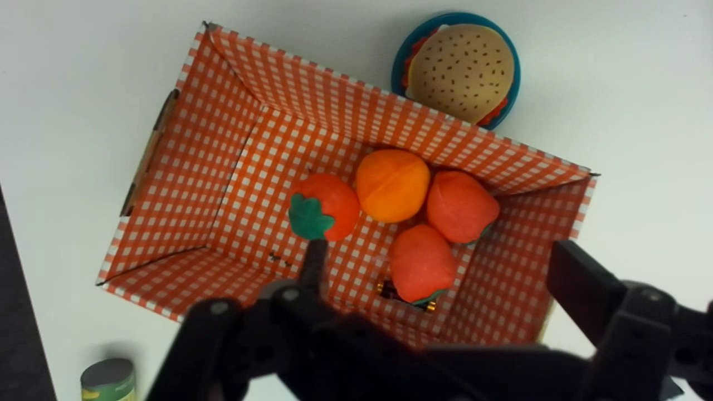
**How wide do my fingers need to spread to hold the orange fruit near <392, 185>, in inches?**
approx. 2.2in

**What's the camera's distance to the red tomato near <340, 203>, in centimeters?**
approx. 29.5cm

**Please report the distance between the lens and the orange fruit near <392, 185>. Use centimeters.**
approx. 30.1cm

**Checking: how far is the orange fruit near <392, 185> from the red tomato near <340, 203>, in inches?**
approx. 1.6in

